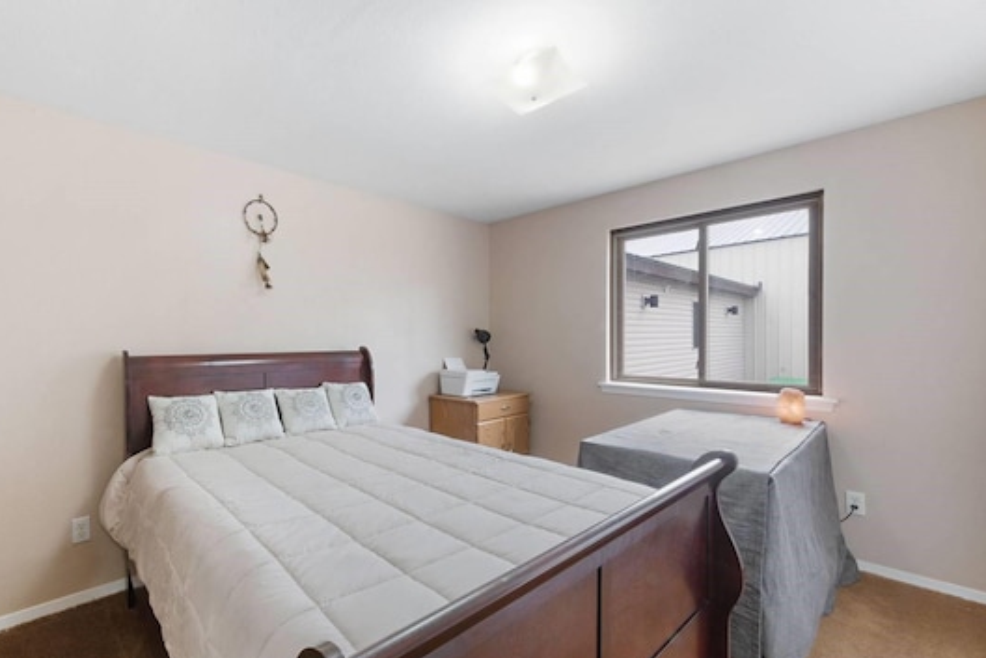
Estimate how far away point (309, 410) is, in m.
2.82
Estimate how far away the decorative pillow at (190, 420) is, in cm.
241.2
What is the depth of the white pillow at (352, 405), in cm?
302.9
